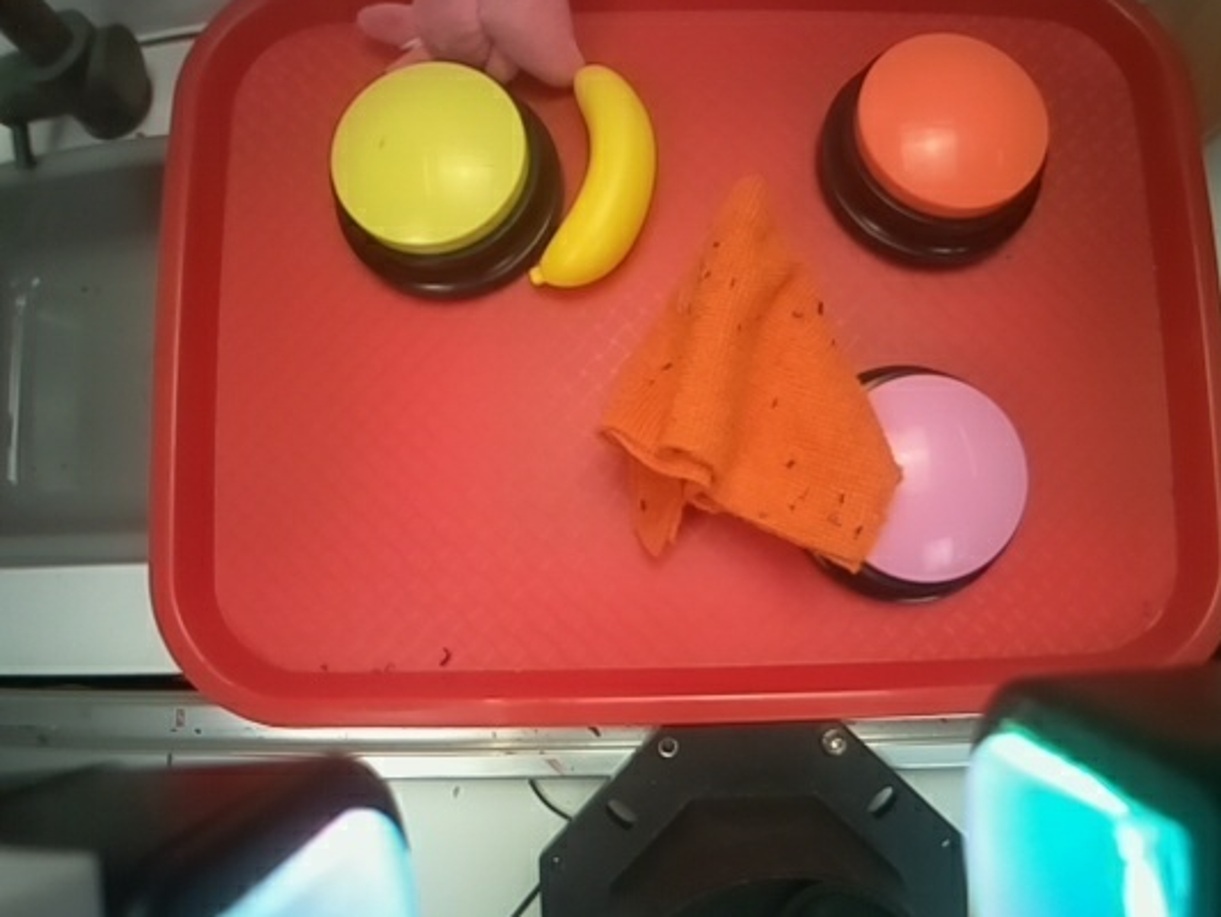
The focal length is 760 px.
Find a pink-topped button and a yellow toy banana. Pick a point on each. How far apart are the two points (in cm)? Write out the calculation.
Pink-topped button: pixel (952, 476), depth ≈ 25.8 cm
Yellow toy banana: pixel (600, 177), depth ≈ 27.7 cm
Offset in the image plane ≈ 16.8 cm
Depth offset = 27.7 − 25.8 = 1.9 cm
Straight-line distance = √(offset in the image plane² + depth offset²) = √(16.8² + 1.9²) = 16.9 cm
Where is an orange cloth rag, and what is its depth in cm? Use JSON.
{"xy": [757, 408], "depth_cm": 25.9}
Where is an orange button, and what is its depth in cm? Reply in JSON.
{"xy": [952, 129], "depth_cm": 25.4}
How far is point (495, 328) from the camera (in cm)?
29.2
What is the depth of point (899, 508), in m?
0.256
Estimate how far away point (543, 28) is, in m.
0.279
